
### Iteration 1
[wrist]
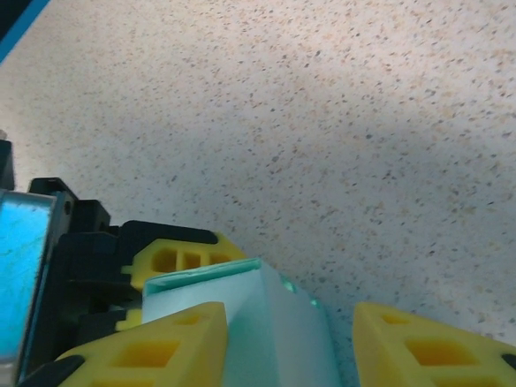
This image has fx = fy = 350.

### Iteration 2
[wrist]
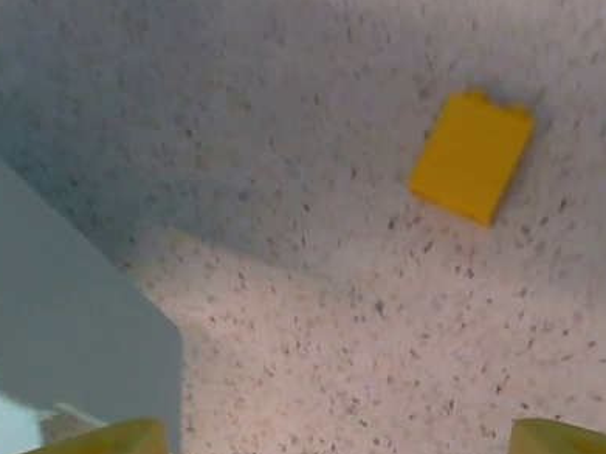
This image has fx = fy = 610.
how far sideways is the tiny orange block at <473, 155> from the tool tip right by 4.9 cm

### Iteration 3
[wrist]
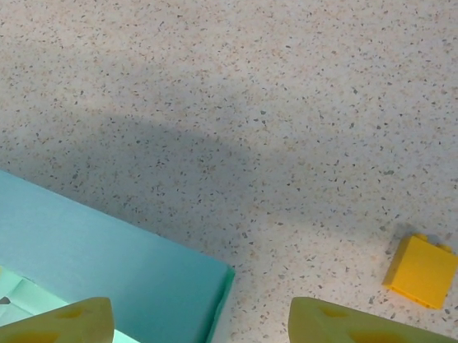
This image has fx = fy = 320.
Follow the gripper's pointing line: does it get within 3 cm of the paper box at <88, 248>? no
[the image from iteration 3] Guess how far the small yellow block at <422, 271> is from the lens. 21.0 cm

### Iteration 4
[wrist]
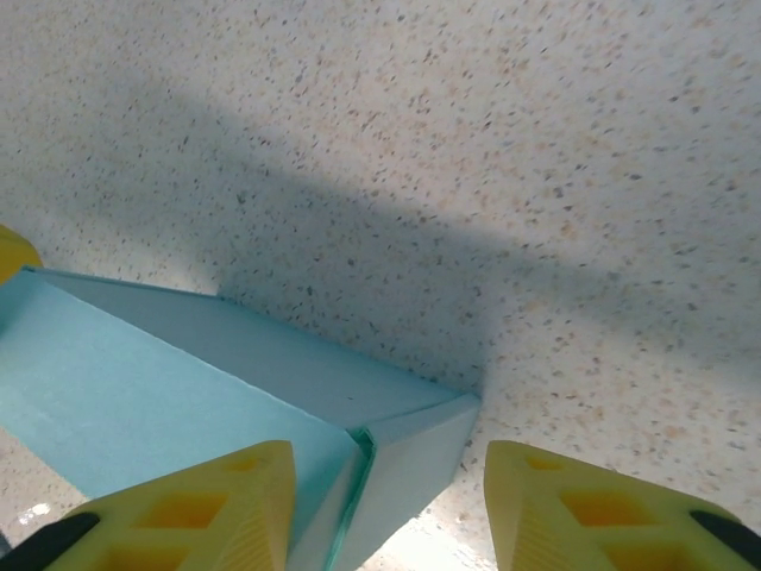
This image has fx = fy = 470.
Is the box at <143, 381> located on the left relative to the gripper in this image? yes
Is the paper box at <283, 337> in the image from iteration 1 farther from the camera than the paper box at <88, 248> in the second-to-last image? no
